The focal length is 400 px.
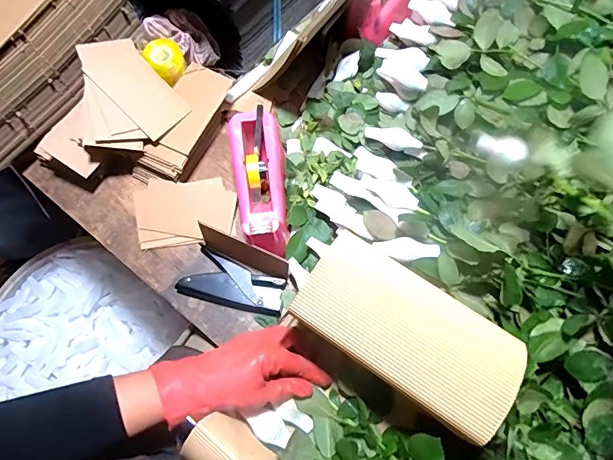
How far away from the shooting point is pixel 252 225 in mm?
520

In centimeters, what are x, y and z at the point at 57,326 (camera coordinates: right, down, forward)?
(-62.3, 24.2, 100.2)

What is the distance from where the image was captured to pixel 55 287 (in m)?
1.04

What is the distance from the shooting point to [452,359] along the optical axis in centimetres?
38.9

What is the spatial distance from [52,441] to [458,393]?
38.5cm

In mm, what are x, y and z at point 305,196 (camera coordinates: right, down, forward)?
(-1, -51, 614)

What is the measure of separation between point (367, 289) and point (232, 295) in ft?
0.77

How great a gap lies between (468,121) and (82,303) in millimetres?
970

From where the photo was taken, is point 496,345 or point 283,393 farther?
point 283,393

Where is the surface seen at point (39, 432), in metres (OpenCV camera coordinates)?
(-0.252, 0.191, 0.381)

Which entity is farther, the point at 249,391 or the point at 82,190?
the point at 82,190

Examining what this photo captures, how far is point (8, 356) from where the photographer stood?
3.270ft

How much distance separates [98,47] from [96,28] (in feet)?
0.12

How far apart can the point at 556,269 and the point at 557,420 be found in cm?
18.0

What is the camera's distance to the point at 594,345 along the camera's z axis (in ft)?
1.58

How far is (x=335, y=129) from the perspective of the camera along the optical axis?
0.65m

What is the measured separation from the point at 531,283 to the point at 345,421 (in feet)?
0.94

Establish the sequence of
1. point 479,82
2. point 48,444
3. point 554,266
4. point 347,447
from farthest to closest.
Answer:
point 479,82 > point 554,266 > point 347,447 > point 48,444

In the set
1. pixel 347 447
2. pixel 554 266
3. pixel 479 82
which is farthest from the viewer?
pixel 479 82

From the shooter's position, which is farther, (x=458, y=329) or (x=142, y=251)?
(x=142, y=251)

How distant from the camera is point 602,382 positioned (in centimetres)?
47.4

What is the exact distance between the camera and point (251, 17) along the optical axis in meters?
0.61

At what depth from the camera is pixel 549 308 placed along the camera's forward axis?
1.676 ft
